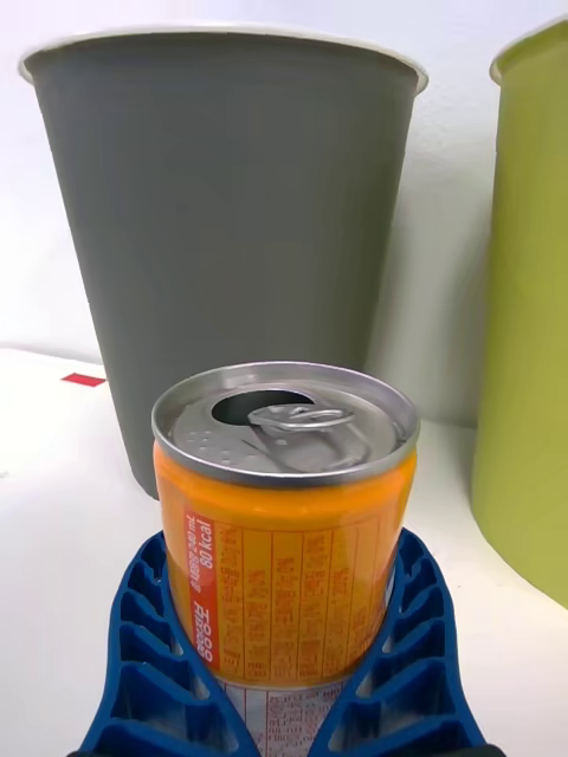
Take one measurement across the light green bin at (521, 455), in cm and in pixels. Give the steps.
True size ≈ 23.4 cm
Opposite edges: (520, 40), (520, 574)
Size in the image = 574 - 40 = 534 px
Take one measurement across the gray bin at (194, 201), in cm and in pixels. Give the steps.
True size ≈ 16.5 cm
Opposite edges: (83, 275), (397, 188)
Size in the image = sqrt((397 - 83)^2 + (275 - 188)^2) = 326 px
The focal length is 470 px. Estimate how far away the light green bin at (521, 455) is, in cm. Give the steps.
Distance = focal length * true size / size in the image = 470 * 23.4 / 534 = 20.6 cm
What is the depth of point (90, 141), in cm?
18.3
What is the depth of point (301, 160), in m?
0.181
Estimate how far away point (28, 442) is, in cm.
34.5
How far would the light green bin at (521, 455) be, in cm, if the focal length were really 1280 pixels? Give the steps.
Distance = focal length * true size / size in the image = 1280 * 23.4 / 534 = 56.1 cm
